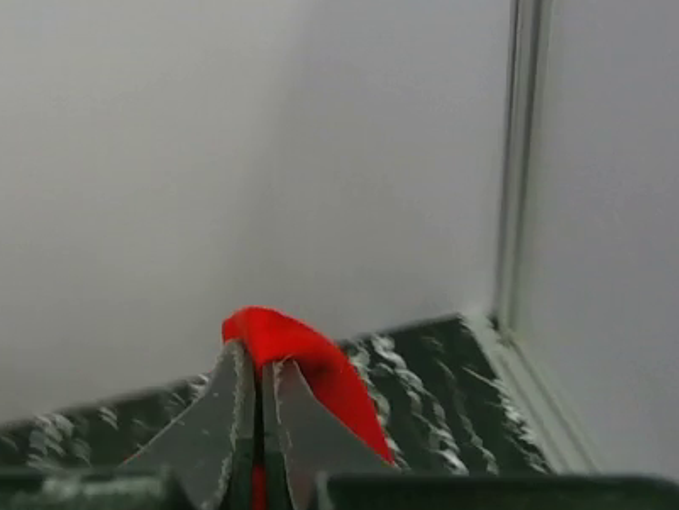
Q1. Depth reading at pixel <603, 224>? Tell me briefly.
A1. From the viewpoint of this photo, pixel <603, 224> is 661 millimetres away.

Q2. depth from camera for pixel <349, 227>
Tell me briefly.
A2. The estimated depth of pixel <349, 227> from the camera is 816 millimetres.

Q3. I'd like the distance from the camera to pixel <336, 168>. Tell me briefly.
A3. Looking through the camera, pixel <336, 168> is about 756 millimetres away.

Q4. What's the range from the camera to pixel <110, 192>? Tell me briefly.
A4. Along the camera's viewing axis, pixel <110, 192> is 700 millimetres out.

